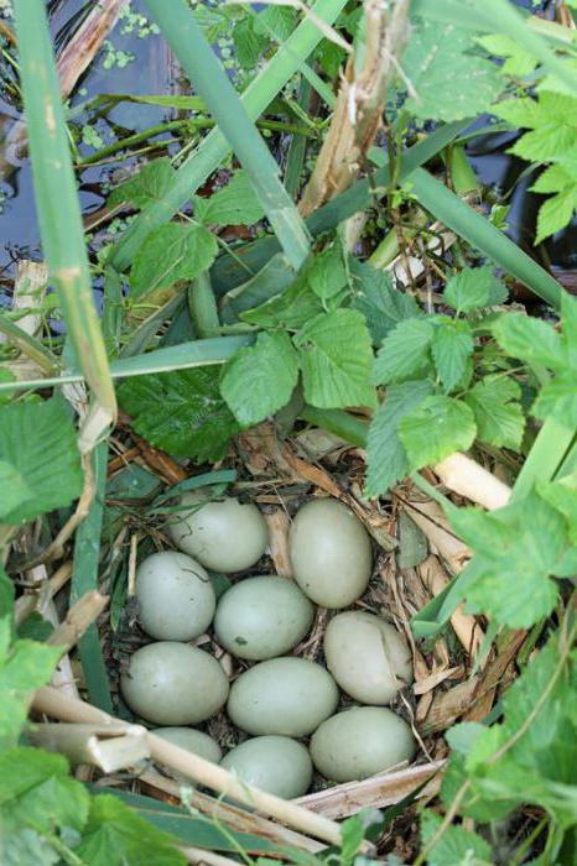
In this image, the depth of the plant stem at pixel column 185, row 128 is roughly 905 mm.
The distance separating the plant stem at pixel column 185, row 128 and the green leaf at pixel column 514, row 559 is roughly 378 mm.
The camera is separated from the blade of grass at pixel column 88, row 583 by 765 mm.
The distance between the lens and the broken reed stem at pixel column 193, row 767 is 680 mm.
The egg shell at pixel column 329, row 553 lies at roughly 826 mm from the camera.
The picture puts the green leaf at pixel column 514, row 559 at a depth of 644 mm.
The picture puts the pale green egg at pixel column 282, row 698 at a depth of 811 mm.
